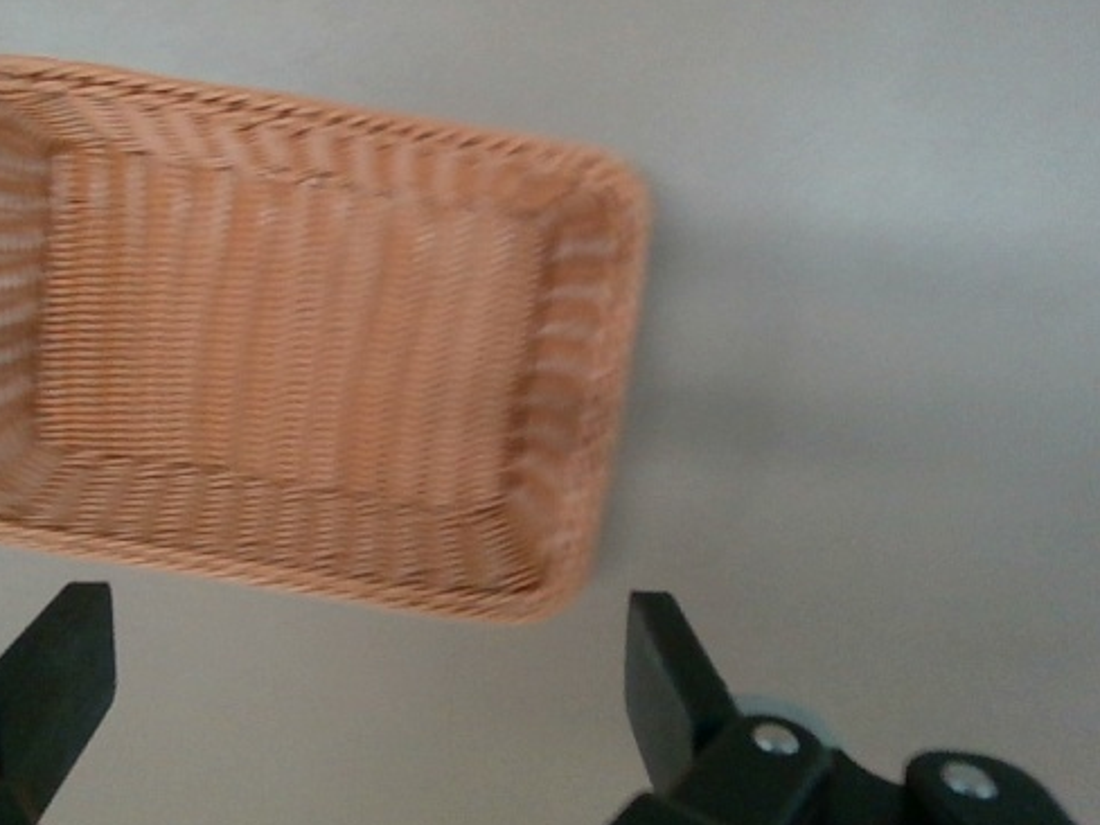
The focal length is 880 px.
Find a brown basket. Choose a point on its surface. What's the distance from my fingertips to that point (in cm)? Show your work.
Where the fingertips would meet: pixel (371, 637), depth ≈ 16.4 cm
Brown basket: pixel (251, 336), depth ≈ 48.8 cm
Ahead = object depth - fingertip depth = 48.8 - 16.4 = 32.4 cm
Right of the fingertips ≈ -8.7 cm
Down from the fingertips ≈ -4.6 cm
Total distance = √(ahead² + right² + down²) = √(32.4² + (-8.7)² + (-4.6)²) = 33.9 cm
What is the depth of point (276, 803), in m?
0.536
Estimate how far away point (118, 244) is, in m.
0.479
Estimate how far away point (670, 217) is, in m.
0.483
